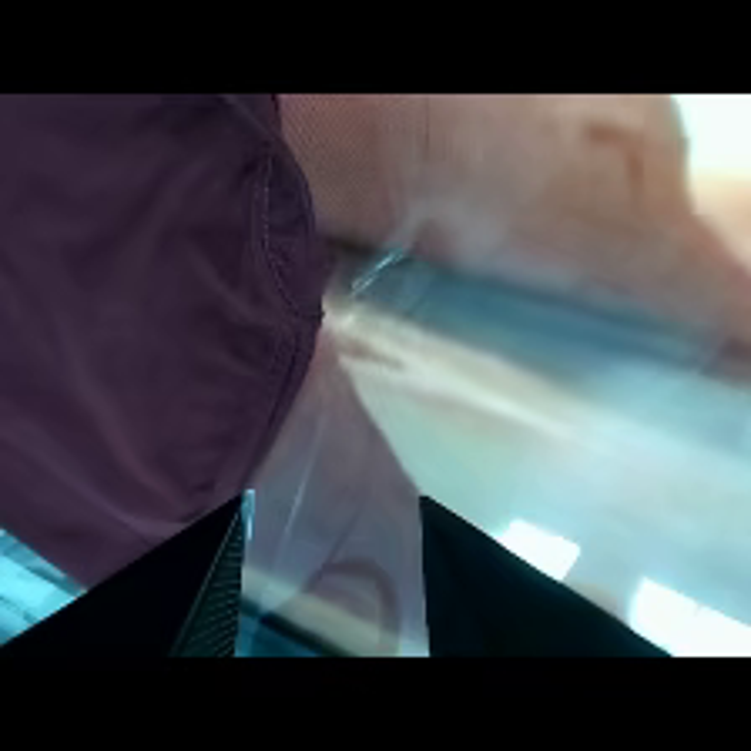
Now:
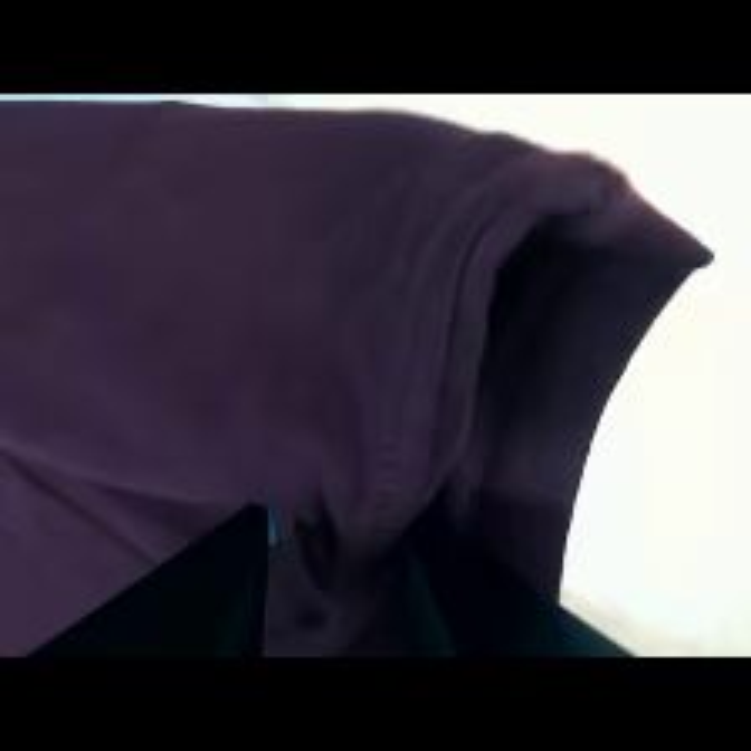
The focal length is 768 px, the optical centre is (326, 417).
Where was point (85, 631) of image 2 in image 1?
on the gripper
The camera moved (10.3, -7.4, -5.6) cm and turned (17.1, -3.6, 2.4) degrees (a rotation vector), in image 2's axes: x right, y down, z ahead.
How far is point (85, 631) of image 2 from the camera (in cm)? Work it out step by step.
Same point in image 1: it moves with the camera, so can't triangulate
Depth: about 14.4 cm
